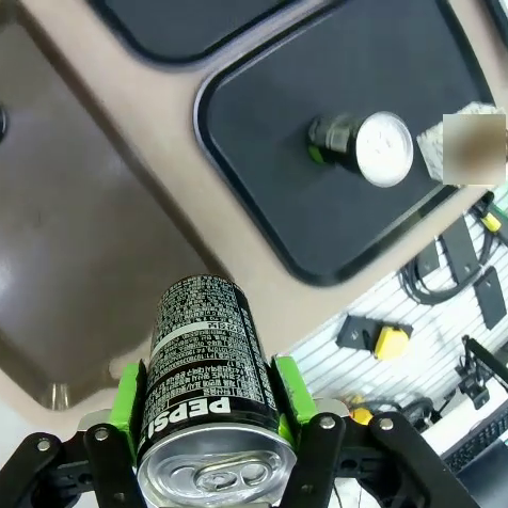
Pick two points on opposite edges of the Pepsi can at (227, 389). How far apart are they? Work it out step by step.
True size: about 4.2 cm
Edges: (144, 396), (273, 386)
Size in pixels = sqrt((273 - 144)^2 + (396 - 386)^2) = 129 px
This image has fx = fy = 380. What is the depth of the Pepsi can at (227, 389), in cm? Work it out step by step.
Distance = focal length * true size / size in pixels = 380 * 4.2 / 129 = 12.4 cm
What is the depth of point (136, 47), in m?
0.310
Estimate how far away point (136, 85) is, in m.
0.327
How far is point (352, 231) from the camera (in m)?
0.414
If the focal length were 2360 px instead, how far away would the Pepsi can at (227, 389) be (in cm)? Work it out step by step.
Distance = focal length * true size / size in pixels = 2360 * 4.2 / 129 = 76.8 cm
